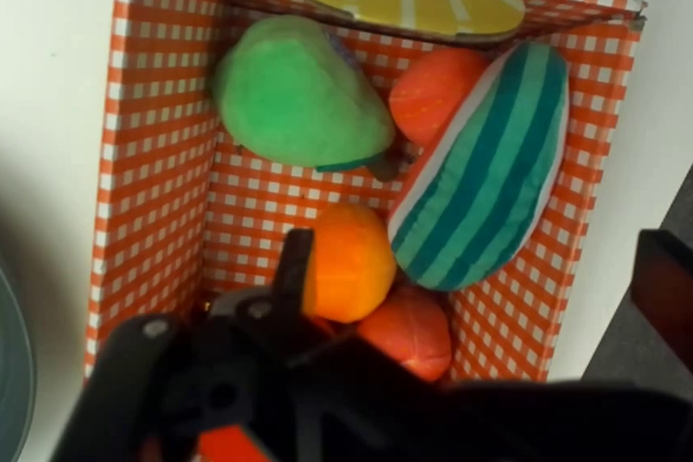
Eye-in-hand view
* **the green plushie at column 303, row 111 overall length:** 8.2 cm
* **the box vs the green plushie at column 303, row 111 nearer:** the green plushie
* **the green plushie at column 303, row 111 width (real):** 5.8 cm
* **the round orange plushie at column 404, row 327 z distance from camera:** 28.6 cm
